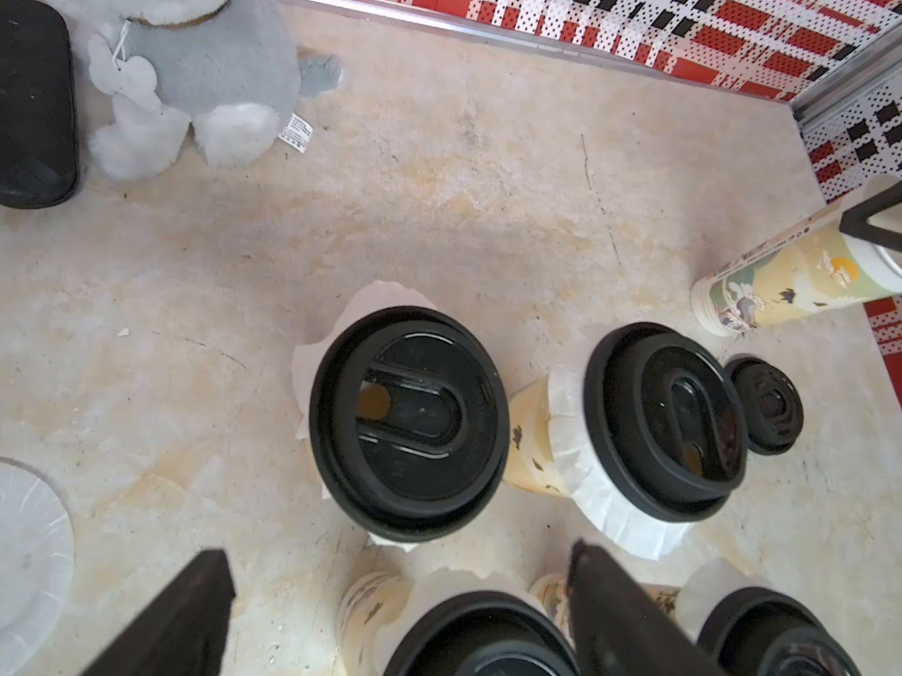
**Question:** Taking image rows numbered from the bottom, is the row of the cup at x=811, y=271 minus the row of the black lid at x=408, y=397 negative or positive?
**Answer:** positive

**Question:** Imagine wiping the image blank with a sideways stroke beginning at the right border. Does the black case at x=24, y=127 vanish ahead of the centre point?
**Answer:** no

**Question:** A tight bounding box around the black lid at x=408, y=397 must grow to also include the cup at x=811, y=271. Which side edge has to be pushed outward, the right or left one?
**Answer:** right

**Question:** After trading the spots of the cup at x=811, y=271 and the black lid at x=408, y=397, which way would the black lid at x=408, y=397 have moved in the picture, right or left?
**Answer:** right

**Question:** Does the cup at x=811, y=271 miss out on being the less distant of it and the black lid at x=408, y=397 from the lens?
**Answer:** yes

